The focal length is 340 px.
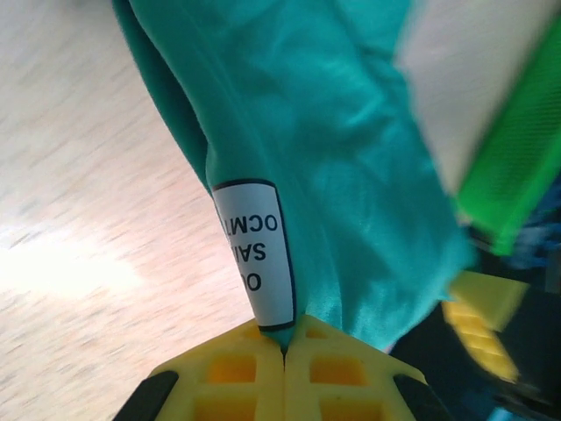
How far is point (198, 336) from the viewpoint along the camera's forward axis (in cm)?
26.1

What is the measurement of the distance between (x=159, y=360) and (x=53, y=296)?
0.103 metres

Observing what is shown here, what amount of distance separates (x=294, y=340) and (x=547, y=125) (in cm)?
51.8

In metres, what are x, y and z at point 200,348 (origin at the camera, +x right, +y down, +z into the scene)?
(-0.017, 0.029, 0.072)

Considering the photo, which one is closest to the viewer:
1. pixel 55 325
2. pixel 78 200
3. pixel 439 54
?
pixel 78 200

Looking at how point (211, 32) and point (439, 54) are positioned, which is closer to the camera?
point (211, 32)

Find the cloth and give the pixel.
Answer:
[351,175]

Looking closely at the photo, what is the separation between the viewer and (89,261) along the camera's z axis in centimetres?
17.5

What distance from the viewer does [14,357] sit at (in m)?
0.170

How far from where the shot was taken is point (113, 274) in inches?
7.37

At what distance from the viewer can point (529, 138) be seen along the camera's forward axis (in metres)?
0.450

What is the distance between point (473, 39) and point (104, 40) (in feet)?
1.176

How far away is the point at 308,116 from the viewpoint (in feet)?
0.717

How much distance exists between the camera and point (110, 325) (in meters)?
0.201

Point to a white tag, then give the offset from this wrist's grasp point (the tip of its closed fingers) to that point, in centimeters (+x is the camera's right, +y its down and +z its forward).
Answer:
(254,254), offset (-0.7, -2.4, -1.8)

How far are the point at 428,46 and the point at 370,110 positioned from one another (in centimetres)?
10.5

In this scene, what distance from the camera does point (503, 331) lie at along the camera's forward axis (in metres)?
0.190

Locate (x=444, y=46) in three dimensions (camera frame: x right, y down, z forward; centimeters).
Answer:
(15.3, -15.2, 31.5)

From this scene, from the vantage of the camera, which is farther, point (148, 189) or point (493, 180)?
point (493, 180)
